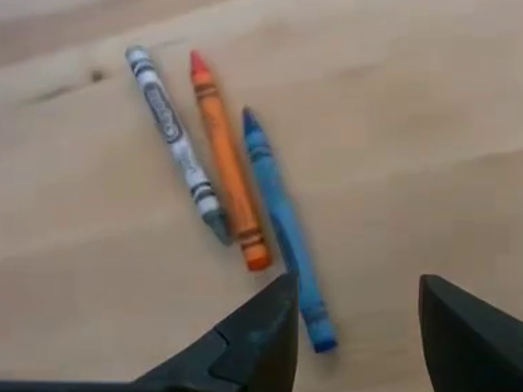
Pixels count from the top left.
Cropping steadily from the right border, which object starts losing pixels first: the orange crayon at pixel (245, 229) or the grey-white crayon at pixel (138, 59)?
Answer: The orange crayon.
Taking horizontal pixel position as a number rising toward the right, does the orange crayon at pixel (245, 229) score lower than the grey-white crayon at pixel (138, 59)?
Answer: No.
